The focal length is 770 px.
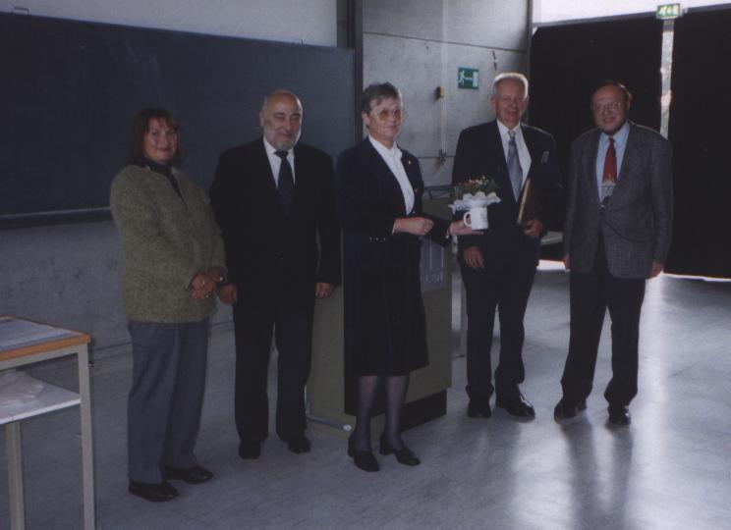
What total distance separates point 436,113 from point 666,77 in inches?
98.2

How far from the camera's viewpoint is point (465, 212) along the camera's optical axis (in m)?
3.49

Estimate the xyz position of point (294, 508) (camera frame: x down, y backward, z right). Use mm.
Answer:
(940, -2982, -274)

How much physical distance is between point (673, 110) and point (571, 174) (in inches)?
188

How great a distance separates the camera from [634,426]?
3887 mm

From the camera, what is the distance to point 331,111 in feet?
20.5

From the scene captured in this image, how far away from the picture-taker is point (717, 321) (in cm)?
625

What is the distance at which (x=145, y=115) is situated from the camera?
113 inches

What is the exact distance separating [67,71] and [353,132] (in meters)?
2.54

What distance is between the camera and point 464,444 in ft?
12.0

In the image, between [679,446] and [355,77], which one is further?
[355,77]

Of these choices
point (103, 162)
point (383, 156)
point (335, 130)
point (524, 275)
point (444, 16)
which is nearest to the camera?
point (383, 156)

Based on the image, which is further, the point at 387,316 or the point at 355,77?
the point at 355,77

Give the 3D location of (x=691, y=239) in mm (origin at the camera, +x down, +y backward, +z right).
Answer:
(-260, -8031, 3376)

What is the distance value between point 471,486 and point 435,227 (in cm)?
108

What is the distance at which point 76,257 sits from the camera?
498 centimetres

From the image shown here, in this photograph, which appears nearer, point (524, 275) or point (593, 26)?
point (524, 275)

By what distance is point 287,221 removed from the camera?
3287 millimetres

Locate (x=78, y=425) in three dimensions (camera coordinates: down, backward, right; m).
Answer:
(0.81, -3.90, -1.45)

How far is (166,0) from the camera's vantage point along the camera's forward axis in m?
5.18

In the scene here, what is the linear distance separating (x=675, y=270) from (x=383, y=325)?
5.89m

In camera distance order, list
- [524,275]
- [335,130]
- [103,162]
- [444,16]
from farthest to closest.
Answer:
[444,16] > [335,130] > [103,162] > [524,275]

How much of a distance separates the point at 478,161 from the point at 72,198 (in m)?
2.50
